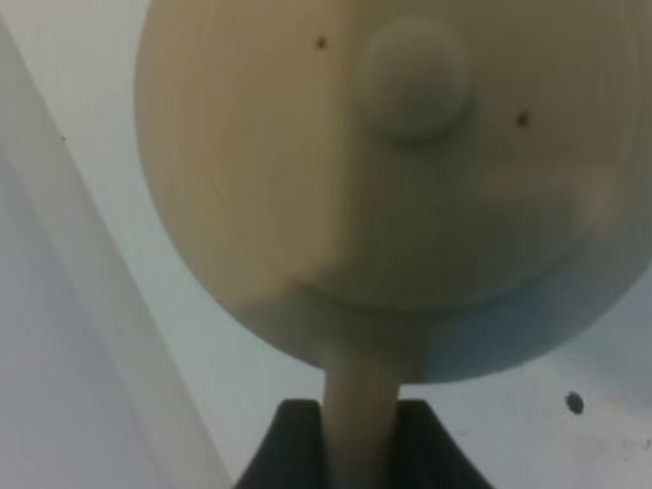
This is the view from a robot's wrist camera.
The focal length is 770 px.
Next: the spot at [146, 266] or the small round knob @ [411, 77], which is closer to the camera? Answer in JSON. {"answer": "small round knob @ [411, 77]"}
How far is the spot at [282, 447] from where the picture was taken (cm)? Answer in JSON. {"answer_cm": 10.4}
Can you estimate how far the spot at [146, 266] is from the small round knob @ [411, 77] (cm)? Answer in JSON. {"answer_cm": 28.0}
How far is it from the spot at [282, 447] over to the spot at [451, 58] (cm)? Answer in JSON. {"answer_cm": 5.7}
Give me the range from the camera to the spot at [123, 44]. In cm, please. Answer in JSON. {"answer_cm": 30.3}
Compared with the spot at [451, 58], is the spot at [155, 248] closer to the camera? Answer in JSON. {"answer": false}
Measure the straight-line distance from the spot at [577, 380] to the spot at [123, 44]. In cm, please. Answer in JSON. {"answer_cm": 20.6}
